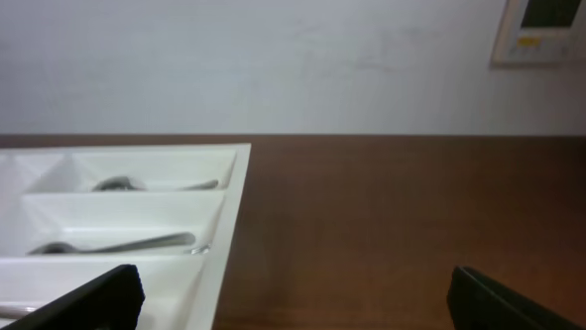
The spot at (475, 95) and the spot at (467, 217): distance?
1) 27.7 cm
2) 18.1 cm
1
Report the point-to-point distance between the spot at (521, 214) and the spot at (114, 233).
1) 50.7 cm
2) 75.8 cm
1
Please compare the spot at (475, 95) and the spot at (467, 217) and say which is nearer to the camera.
1) the spot at (475, 95)
2) the spot at (467, 217)
2
How far off is the spot at (243, 55) from the spot at (116, 4)?
1) 48.4 cm
2) 71.4 cm
3) 32.8 cm
4) 22.2 cm
4
What's the depth of the spot at (116, 4) in this frame?
1) 114.9 cm
2) 52.5 cm
2
Does the spot at (428, 188) fall at a range of less than 30 cm from the camera?
1) Yes
2) No
2
How far is the spot at (243, 55) from me, looking through this camera?
1) 15.0 cm
2) 28.9 cm
3) 55.7 cm
3
